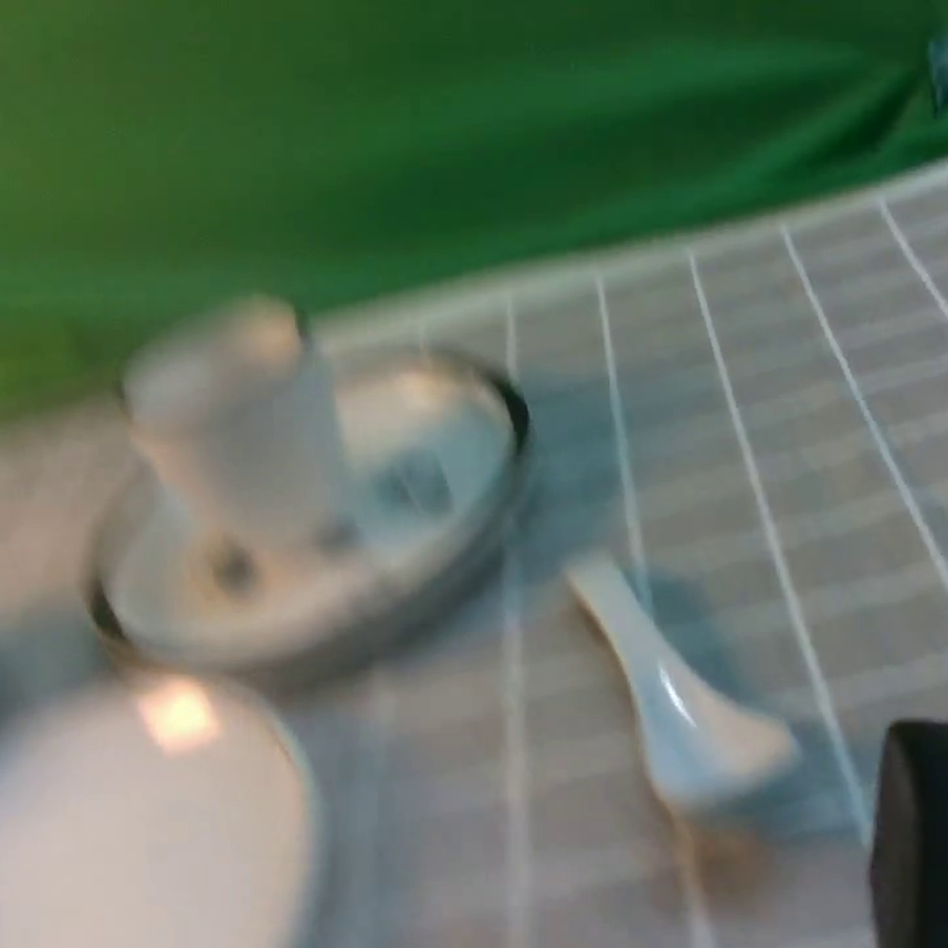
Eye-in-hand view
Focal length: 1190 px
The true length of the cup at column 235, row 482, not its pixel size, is 102 mm.
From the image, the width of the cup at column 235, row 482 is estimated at 72 mm.
